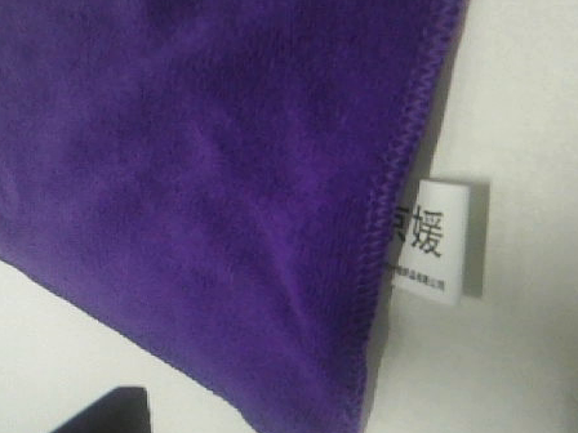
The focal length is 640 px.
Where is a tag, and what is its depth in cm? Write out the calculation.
Location: (428, 221)
Edge pixels: (424, 296), (432, 182)
Span in pixels = sqrt((432 - 424)**2 + (296 - 182)**2) = 114 px
Physical span ~ 2.4 cm
Distance = focal length * physical span / span in pixels = 640 * 2.4 / 114 = 13.5 cm
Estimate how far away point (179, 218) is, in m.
0.179
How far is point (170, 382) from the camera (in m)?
0.203
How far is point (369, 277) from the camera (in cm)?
14.1
